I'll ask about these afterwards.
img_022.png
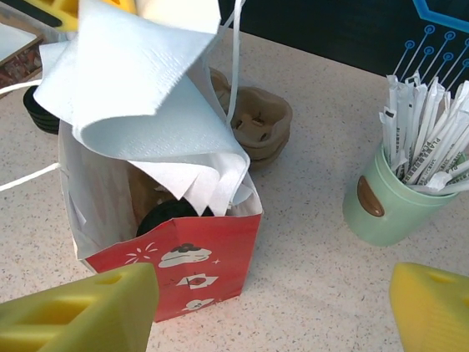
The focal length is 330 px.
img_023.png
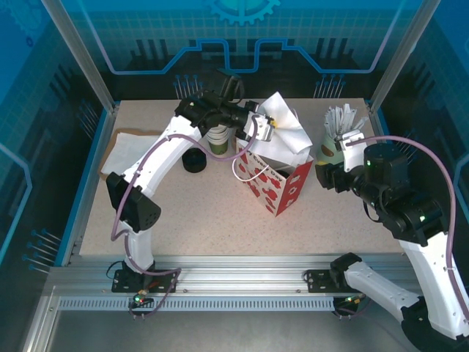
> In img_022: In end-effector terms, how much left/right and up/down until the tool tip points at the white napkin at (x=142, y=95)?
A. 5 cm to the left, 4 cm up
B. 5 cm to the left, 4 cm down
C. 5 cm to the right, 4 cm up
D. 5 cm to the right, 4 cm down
A
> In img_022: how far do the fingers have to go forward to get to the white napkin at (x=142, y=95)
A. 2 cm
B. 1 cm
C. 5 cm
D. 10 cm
C
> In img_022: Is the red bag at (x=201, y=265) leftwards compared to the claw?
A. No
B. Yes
B
